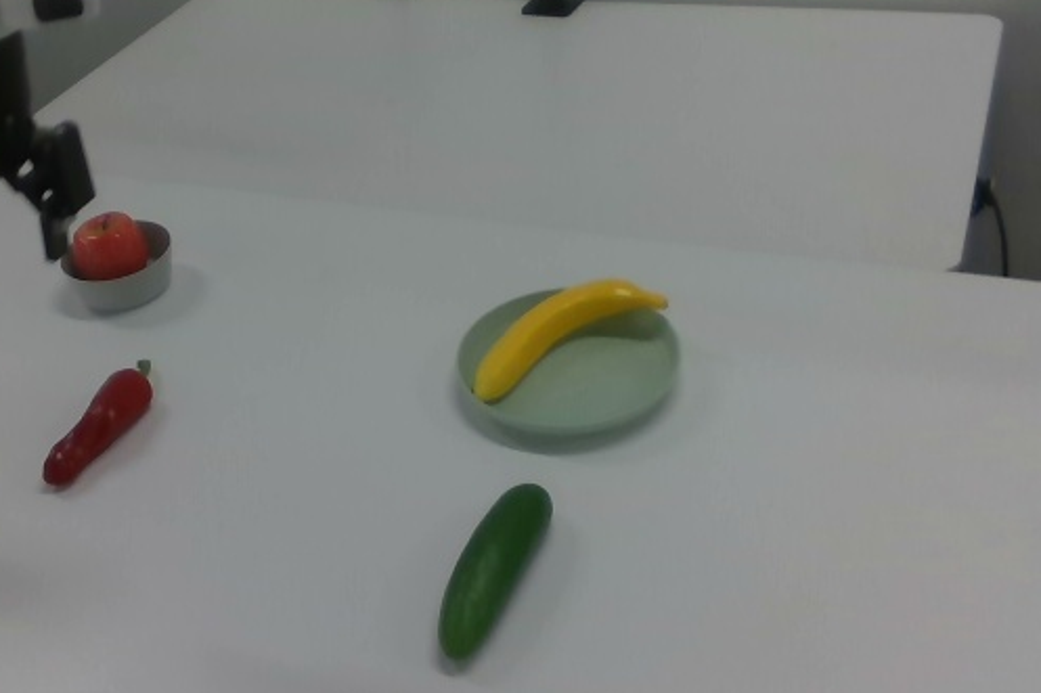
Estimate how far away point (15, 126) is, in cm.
84.7
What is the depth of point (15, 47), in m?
0.83
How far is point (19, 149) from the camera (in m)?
0.85
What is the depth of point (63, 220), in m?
0.89
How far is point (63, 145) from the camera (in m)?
0.85
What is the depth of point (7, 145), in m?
0.86
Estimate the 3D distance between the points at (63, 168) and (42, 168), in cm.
3.8
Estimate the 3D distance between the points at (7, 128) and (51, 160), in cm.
3.7
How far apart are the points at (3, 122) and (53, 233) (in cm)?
8.8
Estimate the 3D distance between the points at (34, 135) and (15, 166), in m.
0.03
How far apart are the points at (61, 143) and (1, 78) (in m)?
0.06
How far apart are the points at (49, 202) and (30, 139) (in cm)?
4.6
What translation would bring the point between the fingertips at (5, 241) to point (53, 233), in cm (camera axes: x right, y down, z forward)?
4.3, -0.5, -3.3
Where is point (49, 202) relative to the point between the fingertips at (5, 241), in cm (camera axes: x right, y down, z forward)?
4.5, -2.6, -5.2
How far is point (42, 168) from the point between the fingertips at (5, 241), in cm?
7.7
